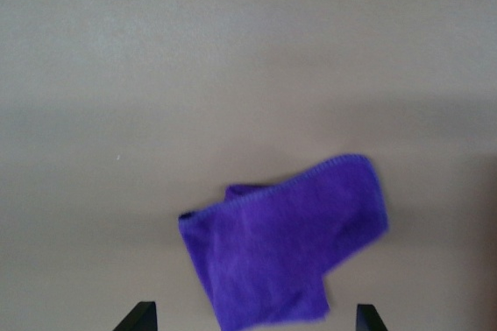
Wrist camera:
the purple cloth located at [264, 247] vertical displacement from end effector boresight, wrist camera - Up 3 mm
